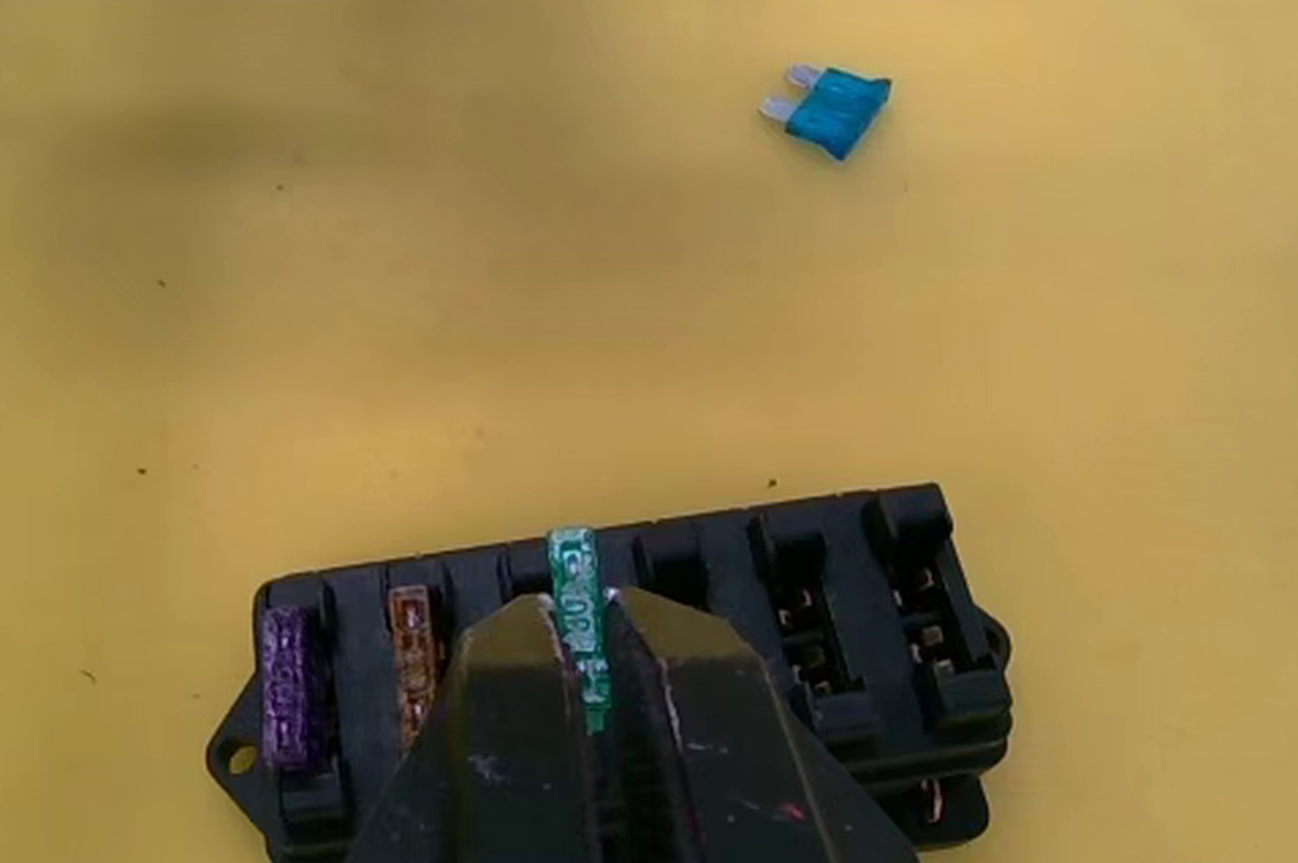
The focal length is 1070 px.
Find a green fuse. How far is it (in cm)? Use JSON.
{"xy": [571, 546], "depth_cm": 12.3}
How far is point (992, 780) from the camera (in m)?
0.152
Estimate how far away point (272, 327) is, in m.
0.185
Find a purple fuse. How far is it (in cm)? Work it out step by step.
Location: (291, 668)
Endpoints: (292, 608), (296, 768)
Size in pixels = sqrt((296 - 292)^2 + (768 - 608)^2) = 160 px
Actual size: about 2.0 cm
Distance from the camera = focal length * actual size / size in pixels = 1070 * 2.0 / 160 = 13.4 cm
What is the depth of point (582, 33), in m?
0.213
